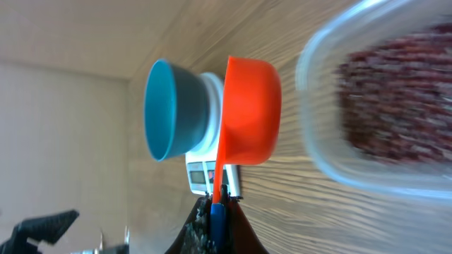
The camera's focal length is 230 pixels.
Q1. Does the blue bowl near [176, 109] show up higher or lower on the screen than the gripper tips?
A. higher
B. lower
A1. A

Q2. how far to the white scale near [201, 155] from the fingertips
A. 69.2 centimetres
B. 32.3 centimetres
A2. B

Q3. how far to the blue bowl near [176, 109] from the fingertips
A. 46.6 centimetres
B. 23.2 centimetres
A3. B

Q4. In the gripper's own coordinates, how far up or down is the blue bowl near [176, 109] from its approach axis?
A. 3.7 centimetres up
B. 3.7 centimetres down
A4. B

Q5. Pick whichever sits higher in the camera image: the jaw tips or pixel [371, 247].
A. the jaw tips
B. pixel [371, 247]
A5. A

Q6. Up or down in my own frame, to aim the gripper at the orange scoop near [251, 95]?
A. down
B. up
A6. B

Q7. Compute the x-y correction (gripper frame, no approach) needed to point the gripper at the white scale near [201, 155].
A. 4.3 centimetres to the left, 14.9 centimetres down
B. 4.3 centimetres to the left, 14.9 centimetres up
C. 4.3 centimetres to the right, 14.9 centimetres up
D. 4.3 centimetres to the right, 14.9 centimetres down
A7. A

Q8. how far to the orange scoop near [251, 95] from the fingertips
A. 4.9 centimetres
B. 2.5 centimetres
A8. A

